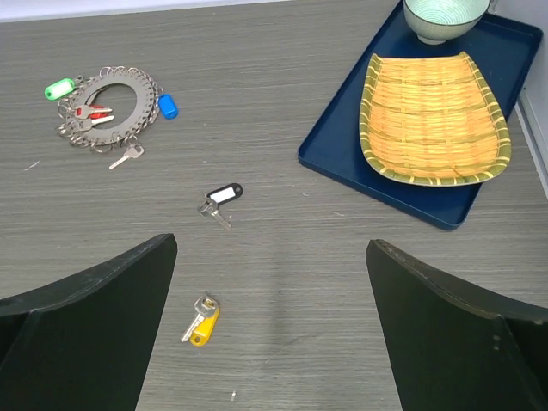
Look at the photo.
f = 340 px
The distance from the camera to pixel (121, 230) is 41.9 centimeters.
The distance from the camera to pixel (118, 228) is 42.0 centimeters.
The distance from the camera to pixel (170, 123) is 48.6 centimeters.
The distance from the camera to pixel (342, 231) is 39.2 centimeters.
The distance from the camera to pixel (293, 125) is 46.3 centimeters.
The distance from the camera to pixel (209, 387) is 33.5 centimeters.
